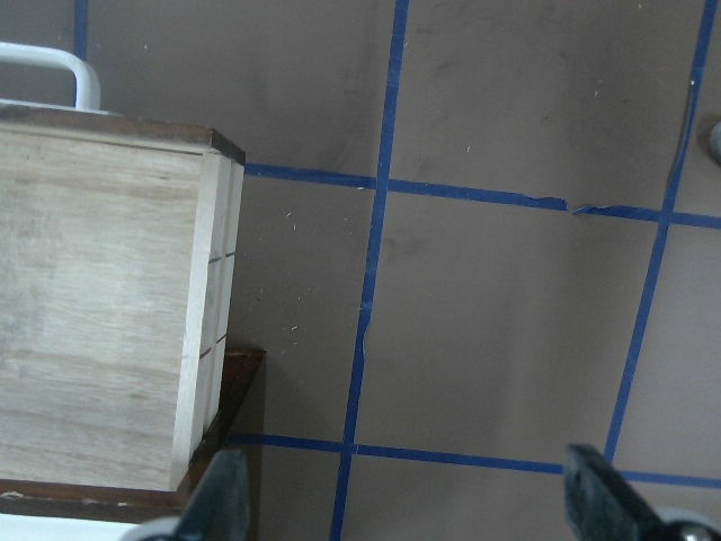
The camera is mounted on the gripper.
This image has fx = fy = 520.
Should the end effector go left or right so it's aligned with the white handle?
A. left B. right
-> A
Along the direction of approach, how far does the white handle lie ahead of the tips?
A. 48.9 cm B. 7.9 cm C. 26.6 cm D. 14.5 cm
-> C
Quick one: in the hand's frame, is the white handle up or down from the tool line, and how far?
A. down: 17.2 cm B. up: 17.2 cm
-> B
